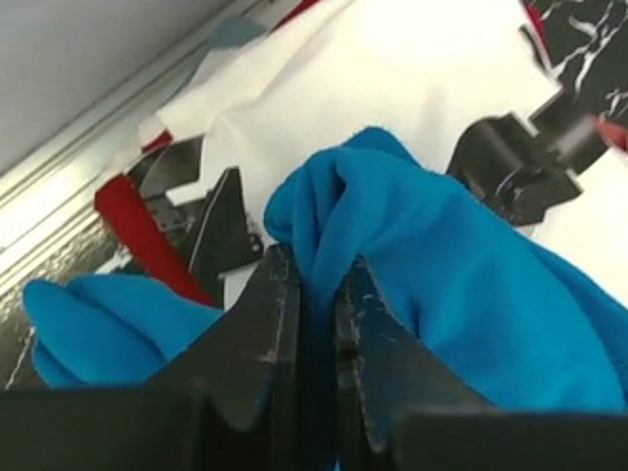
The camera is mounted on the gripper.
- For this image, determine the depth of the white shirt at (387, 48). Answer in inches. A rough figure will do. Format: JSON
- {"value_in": 14}
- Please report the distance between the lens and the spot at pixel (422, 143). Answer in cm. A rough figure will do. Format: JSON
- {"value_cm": 36}
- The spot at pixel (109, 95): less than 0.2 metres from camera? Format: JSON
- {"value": false}
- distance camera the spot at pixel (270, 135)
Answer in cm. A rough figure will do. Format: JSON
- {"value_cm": 35}
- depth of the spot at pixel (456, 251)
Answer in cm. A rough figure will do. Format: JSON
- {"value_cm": 16}
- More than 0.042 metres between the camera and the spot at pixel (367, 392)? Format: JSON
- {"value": true}
